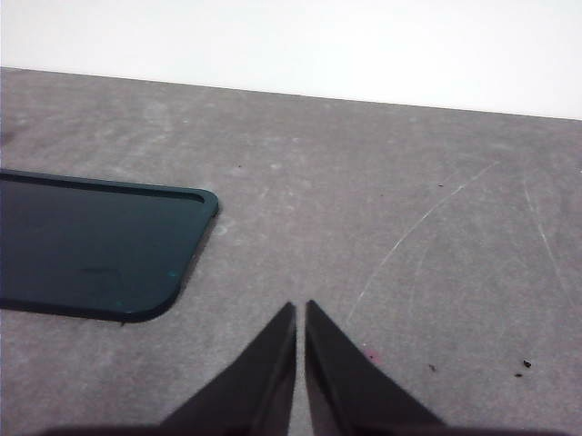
* **distance from camera to the point at <486, 23>:** 61.1 centimeters
* **distance from camera to the dark tray at <85, 242>:** 32.3 centimeters
* **distance from camera to the point at <424, 274>:** 32.4 centimeters
